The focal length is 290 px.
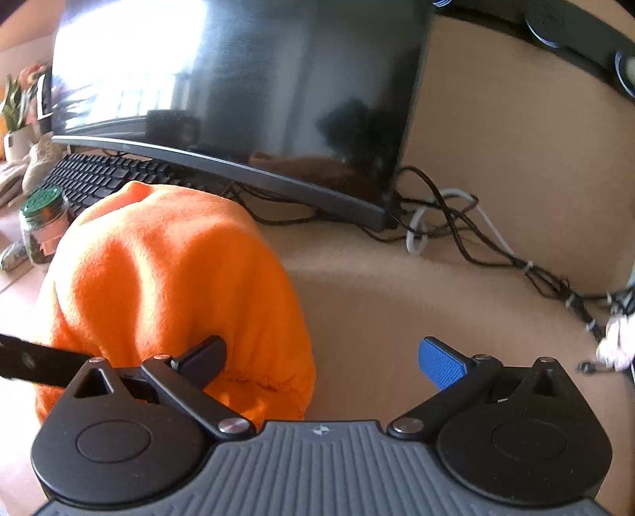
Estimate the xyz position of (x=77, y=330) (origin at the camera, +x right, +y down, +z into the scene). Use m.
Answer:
(-0.106, 0.025, 0.098)

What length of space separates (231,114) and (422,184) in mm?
225

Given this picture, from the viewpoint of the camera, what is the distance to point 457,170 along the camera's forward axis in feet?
1.003

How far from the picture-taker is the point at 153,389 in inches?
2.90

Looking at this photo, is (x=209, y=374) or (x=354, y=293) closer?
(x=209, y=374)

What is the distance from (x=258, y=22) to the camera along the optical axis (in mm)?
143

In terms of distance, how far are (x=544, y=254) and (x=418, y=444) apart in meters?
0.360

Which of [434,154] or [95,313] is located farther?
[434,154]

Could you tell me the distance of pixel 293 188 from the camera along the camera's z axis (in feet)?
0.642

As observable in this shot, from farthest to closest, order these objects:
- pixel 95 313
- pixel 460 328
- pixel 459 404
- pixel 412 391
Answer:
pixel 460 328, pixel 412 391, pixel 95 313, pixel 459 404

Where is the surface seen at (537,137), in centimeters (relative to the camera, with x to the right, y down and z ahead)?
(23.6, -14.6, 24.0)

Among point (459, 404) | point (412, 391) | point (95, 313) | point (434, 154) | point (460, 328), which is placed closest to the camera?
point (459, 404)

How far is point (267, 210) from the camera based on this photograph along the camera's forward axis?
0.359 metres

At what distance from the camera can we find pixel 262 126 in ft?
0.599

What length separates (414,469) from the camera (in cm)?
4.5

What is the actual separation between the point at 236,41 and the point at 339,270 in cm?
22.1

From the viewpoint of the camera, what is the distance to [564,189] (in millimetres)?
249

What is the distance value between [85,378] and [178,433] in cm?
4.2

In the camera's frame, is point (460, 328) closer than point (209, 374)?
No

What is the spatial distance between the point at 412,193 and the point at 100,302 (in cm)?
31.5

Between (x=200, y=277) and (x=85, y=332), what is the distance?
0.196ft

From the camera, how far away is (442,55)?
0.241m

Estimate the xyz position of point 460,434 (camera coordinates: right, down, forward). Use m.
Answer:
(0.030, 0.035, 0.052)
